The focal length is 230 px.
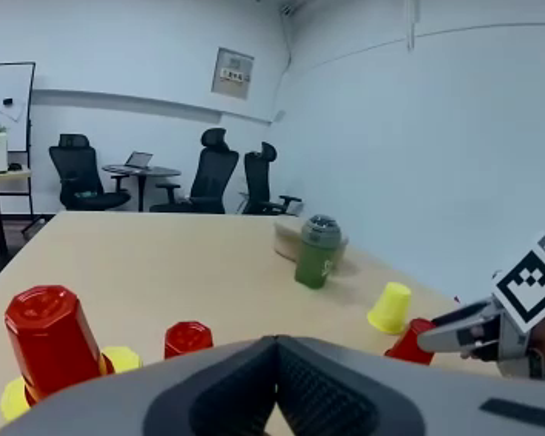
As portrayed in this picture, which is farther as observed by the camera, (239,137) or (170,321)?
(239,137)

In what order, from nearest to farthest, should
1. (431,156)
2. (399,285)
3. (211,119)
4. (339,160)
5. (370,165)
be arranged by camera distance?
1. (399,285)
2. (431,156)
3. (370,165)
4. (339,160)
5. (211,119)

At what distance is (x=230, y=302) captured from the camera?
398 millimetres

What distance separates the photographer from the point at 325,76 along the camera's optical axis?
2.180 metres

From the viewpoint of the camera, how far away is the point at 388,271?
64.3cm

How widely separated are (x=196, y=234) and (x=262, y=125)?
261.6cm

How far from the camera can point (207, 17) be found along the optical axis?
85.68 inches

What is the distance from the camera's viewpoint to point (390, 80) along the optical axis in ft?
5.121

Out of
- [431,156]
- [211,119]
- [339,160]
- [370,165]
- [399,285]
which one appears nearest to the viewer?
[399,285]

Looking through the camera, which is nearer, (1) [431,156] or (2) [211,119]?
(1) [431,156]

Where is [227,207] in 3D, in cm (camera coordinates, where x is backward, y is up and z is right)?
(-307.5, 14.5, -60.8)

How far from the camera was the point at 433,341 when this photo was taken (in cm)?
22.9

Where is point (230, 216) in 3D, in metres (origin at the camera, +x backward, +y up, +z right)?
(-0.917, 0.006, -0.169)

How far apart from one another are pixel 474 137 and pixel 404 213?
0.680 meters

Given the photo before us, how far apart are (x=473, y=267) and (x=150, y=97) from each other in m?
3.204

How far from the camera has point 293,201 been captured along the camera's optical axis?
8.729ft

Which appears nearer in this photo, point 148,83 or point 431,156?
point 431,156

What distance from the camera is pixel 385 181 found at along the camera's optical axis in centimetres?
166.5

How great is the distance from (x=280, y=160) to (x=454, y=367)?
2.778m

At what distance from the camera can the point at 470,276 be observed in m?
1.110

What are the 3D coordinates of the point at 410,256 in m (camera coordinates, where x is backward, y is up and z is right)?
(-1.486, -0.268, 0.969)

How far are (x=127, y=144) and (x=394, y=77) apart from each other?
8.912ft

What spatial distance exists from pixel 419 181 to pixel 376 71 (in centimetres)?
100.1
